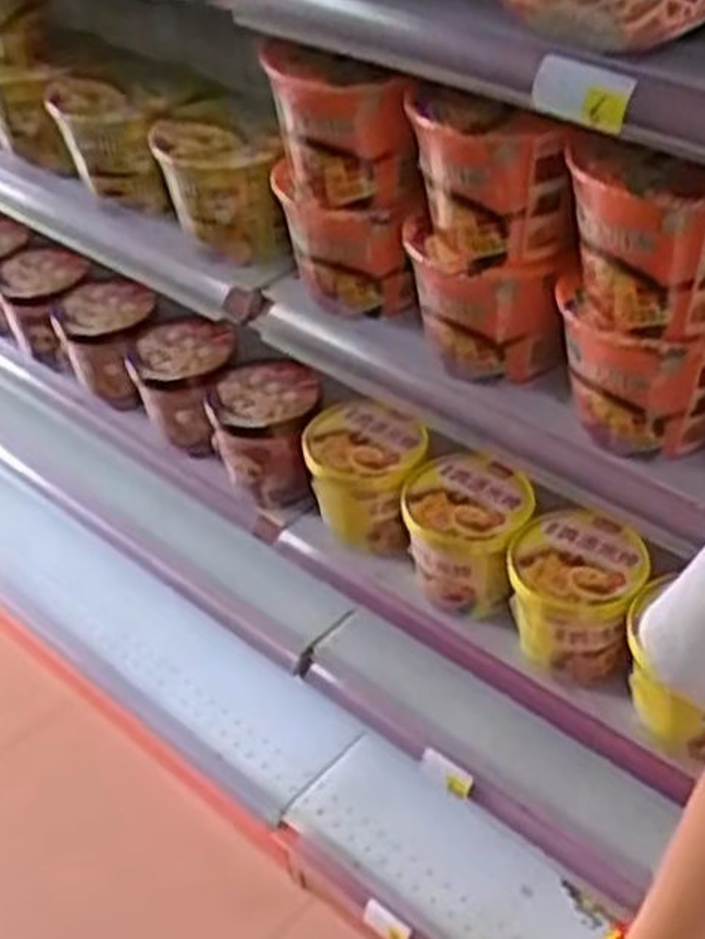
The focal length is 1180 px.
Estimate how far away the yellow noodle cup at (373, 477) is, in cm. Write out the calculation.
Edges: (365, 399), (365, 552)
Real size ≈ 14.6 cm
Size in the image = 552 - 399 = 153 px
Distance from the camera = focal length · real size / size in the image = 1180 · 14.6 / 153 = 112.6 cm
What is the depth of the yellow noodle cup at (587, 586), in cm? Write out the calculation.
Edges: (580, 508), (580, 685)
Real size ≈ 15.0 cm
Size in the image = 685 - 508 = 177 px
Distance from the camera = focal length · real size / size in the image = 1180 · 15.0 / 177 = 100.0 cm
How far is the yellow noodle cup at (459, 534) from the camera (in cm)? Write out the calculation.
Edges: (470, 452), (470, 617)
Real size ≈ 14.8 cm
Size in the image = 617 - 452 = 165 px
Distance from the camera = focal length · real size / size in the image = 1180 · 14.8 / 165 = 105.8 cm
